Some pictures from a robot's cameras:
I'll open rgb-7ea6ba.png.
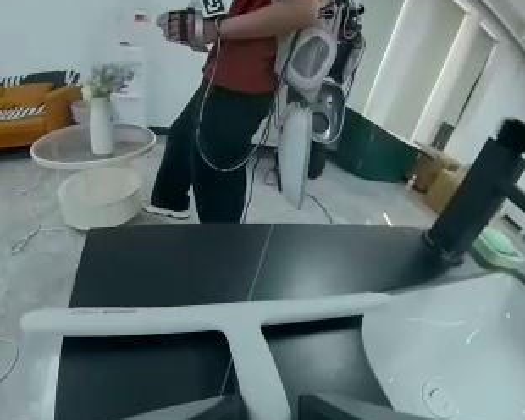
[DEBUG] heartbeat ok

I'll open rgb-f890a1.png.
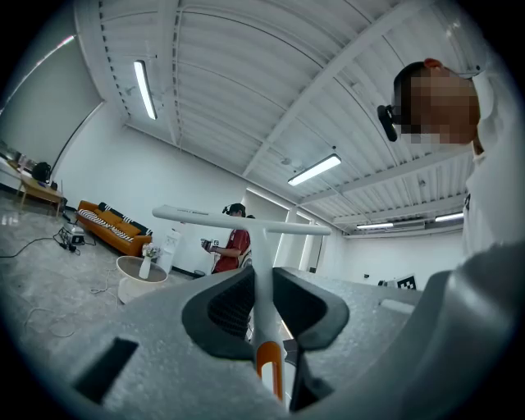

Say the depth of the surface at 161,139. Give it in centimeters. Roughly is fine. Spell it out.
Two hundred forty centimetres.
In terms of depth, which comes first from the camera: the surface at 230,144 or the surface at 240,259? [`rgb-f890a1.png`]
The surface at 240,259.
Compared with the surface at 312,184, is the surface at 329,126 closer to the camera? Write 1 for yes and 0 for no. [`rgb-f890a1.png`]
1
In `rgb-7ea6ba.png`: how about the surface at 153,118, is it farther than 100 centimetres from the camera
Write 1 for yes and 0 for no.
1
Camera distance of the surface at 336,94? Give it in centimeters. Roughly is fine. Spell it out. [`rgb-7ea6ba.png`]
One hundred seventy-five centimetres.
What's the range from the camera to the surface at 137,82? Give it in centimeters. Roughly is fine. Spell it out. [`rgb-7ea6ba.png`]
Two hundred seven centimetres.
